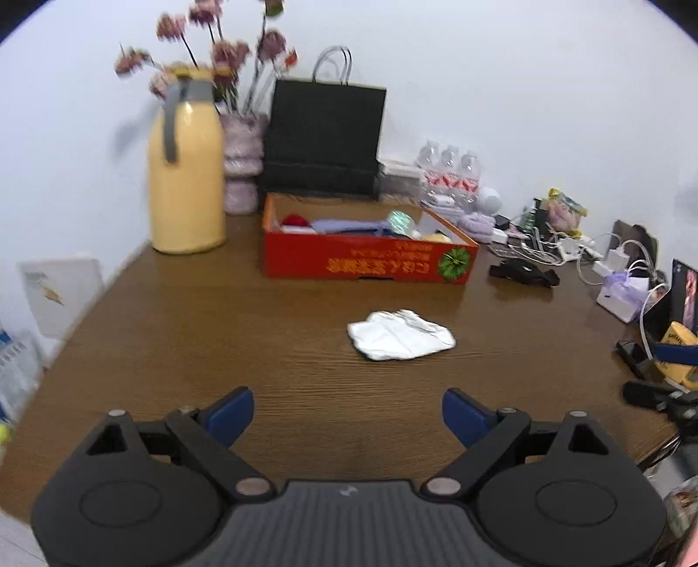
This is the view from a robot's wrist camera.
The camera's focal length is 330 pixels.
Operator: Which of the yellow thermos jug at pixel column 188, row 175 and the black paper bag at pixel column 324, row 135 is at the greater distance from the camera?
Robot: The black paper bag
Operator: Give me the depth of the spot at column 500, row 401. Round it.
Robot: Approximately 29cm
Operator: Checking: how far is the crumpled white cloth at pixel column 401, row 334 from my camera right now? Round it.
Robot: Approximately 36cm
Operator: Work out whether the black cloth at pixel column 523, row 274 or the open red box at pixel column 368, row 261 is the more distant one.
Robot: The black cloth
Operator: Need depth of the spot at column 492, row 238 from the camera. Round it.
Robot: Approximately 77cm
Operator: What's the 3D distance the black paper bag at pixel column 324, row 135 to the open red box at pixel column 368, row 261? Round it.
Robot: Approximately 37cm
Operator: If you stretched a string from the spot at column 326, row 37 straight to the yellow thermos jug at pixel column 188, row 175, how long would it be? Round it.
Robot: Approximately 52cm
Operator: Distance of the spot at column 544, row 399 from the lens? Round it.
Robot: Approximately 30cm
